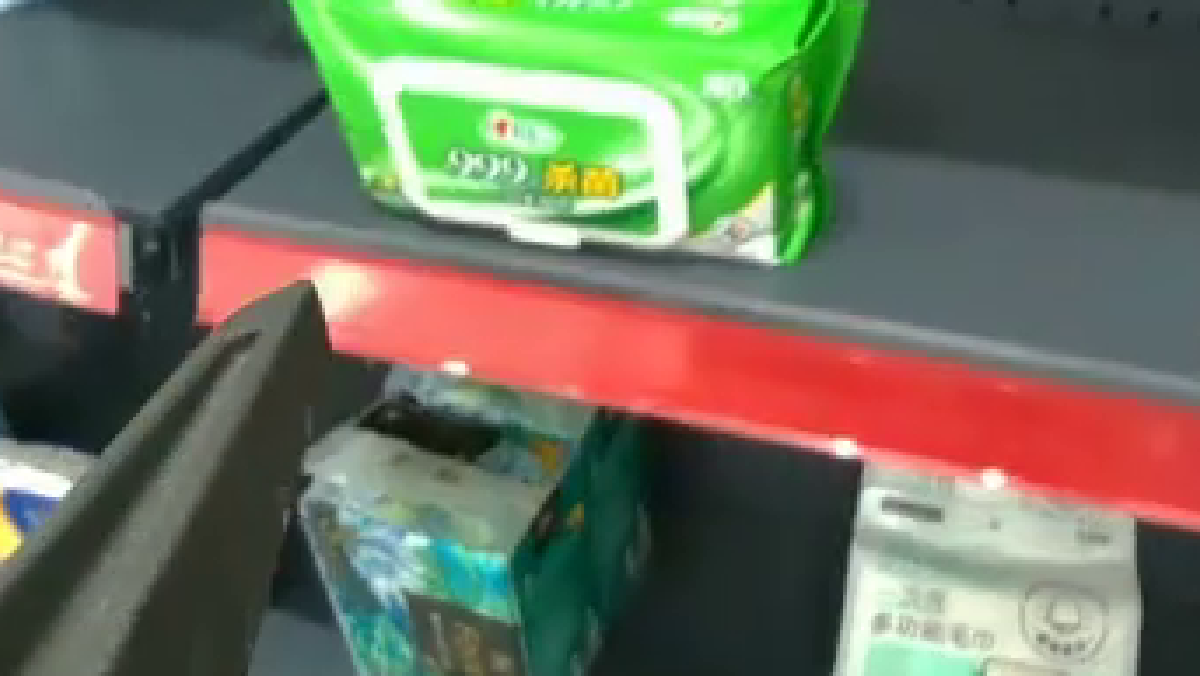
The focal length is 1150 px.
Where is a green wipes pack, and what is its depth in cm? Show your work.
Pixel: (568, 85)
Endpoints: (324, 81), (834, 112)
Size in the image = sqrt((834 - 324)^2 + (112 - 81)^2) = 511 px
Physical size: about 18.2 cm
Depth = focal length * physical size / size in the image = 1150 * 18.2 / 511 = 41.0 cm
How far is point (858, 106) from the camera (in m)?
0.529
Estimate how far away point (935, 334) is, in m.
0.391
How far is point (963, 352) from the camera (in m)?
0.387
